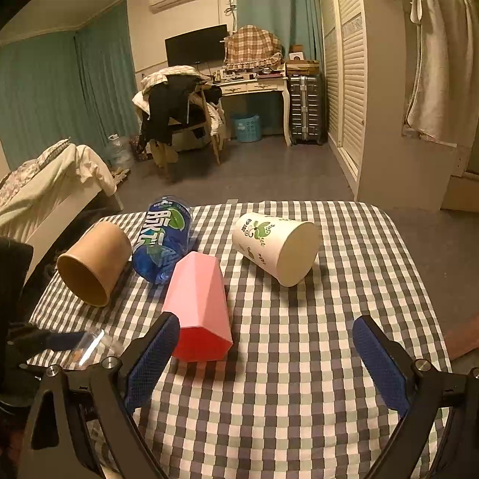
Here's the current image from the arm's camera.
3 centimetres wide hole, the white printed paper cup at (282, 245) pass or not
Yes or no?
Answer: No
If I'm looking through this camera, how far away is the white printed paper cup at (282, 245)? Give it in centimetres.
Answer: 21.3 centimetres
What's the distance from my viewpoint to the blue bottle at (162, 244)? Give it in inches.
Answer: 9.0 inches
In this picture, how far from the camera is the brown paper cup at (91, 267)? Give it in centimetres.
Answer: 20.4 centimetres
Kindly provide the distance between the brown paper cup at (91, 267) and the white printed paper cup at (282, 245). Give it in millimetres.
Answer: 213 millimetres
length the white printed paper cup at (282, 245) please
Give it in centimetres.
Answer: 9.7 centimetres
